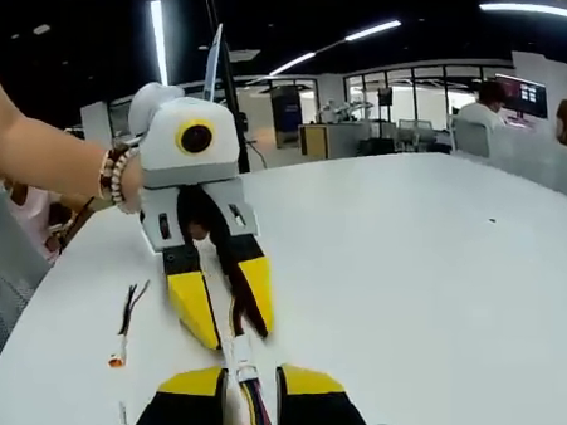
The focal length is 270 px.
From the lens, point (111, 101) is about 509.0cm away.
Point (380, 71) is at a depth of 589.9cm.
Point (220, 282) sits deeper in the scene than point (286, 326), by 5.2cm.
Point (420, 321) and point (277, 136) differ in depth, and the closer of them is point (420, 321).
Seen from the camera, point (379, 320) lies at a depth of 16.0cm.
